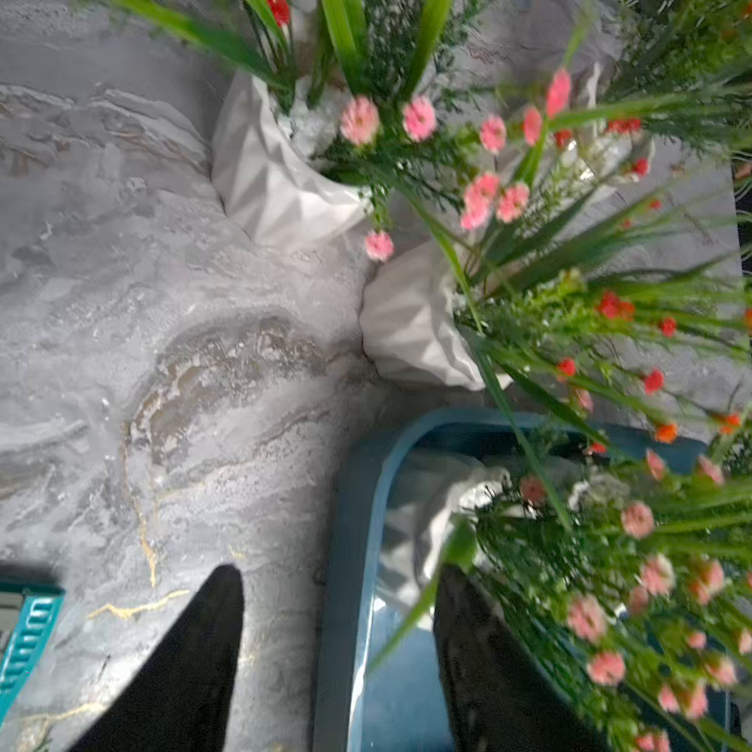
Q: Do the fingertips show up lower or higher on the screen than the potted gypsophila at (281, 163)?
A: The fingertips are lower in the photo.
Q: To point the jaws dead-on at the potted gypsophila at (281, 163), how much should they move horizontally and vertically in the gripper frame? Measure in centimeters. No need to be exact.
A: To line the gripper up with the potted gypsophila at (281, 163) in its own frame, it should move 3cm to the left and 8cm up.
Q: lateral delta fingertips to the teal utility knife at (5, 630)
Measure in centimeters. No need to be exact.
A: Roughly 14cm to the left.
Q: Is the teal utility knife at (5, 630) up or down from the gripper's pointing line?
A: To aim directly at the teal utility knife at (5, 630), the end effector must shift, in its own frame, down.
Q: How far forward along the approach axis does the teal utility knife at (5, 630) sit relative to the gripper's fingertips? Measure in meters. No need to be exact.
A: Still 0.05m.
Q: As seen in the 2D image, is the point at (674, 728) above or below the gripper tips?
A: The point at (674, 728) appears below the gripper tips in the 2D image.
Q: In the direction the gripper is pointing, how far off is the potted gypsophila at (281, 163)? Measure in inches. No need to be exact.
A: 5in along the approach axis.
